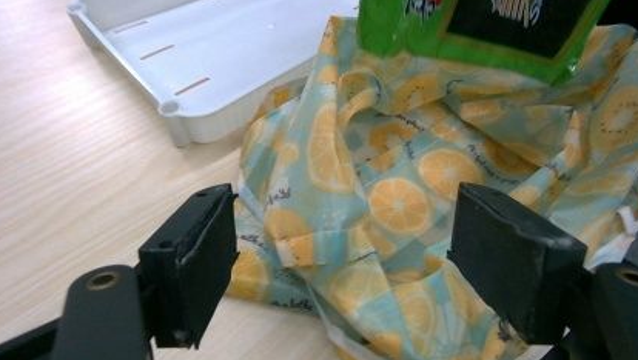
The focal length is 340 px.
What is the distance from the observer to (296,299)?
20.0cm

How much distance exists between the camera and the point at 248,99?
25.8 cm

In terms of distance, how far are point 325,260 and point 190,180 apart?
0.481ft

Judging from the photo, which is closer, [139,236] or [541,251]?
[541,251]

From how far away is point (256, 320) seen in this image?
0.643ft

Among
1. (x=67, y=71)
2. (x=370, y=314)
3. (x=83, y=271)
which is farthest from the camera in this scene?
(x=67, y=71)

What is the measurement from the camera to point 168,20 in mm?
348

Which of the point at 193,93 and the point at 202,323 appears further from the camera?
the point at 193,93

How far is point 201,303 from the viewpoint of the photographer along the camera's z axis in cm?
7.6

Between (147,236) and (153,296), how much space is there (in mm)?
173

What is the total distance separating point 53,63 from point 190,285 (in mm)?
341

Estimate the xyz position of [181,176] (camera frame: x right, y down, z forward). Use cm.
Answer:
(-10.2, -0.3, 24.7)

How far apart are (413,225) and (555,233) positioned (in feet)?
0.567

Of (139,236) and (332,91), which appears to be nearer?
(332,91)

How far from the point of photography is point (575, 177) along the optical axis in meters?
0.234

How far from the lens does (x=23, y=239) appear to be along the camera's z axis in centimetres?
21.2

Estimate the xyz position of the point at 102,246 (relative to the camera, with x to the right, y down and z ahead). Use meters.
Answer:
(-0.139, 0.043, 0.213)

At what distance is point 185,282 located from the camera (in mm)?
69

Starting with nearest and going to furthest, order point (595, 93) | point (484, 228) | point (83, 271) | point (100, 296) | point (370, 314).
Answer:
point (100, 296), point (484, 228), point (370, 314), point (83, 271), point (595, 93)

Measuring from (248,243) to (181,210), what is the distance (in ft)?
0.438

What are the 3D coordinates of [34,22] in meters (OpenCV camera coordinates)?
(-0.285, -0.159, 0.334)

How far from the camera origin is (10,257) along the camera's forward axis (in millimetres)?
205

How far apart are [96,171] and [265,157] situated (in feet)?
0.417
